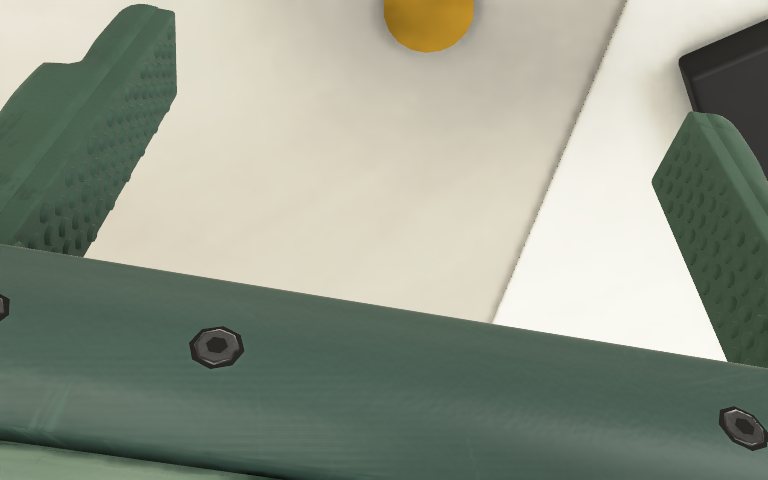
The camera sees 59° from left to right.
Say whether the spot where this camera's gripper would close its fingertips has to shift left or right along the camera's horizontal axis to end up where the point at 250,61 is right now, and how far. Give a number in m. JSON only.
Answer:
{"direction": "left", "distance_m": 0.052}

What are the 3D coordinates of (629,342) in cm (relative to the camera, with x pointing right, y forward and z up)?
(10.3, 28.3, -4.3)

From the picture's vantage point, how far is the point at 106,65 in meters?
0.116

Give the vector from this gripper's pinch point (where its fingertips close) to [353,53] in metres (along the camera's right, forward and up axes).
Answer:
(-0.020, 0.059, 0.027)

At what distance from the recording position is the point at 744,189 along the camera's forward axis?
0.125 metres

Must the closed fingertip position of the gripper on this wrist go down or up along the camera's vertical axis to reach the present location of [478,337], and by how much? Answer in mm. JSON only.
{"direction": "down", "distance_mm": 40}

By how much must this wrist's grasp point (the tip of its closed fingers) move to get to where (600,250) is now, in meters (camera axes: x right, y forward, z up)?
(0.070, 0.102, -0.035)

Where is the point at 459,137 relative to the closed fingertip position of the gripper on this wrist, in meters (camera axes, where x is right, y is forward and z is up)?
(0.015, 0.076, 0.004)

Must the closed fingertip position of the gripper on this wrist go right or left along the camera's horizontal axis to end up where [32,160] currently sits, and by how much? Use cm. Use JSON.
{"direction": "left", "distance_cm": 5.9}

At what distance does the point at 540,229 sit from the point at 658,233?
0.042m

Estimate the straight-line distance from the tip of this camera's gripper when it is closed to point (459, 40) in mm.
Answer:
63

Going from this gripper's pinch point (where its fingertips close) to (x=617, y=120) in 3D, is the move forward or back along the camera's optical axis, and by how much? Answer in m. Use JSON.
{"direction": "forward", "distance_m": 0.066}

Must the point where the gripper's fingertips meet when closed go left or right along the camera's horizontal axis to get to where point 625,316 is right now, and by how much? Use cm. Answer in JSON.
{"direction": "right", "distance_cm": 8.8}

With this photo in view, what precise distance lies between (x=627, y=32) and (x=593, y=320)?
123 mm

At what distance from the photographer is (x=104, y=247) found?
26.7 centimetres

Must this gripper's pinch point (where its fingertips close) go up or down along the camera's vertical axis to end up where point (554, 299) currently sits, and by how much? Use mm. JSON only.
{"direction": "down", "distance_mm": 54}

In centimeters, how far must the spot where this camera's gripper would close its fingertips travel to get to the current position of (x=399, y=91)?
6.9

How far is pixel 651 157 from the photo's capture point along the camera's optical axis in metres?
0.223

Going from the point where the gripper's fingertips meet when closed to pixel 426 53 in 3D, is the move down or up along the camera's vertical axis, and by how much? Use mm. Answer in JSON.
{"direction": "up", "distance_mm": 27}
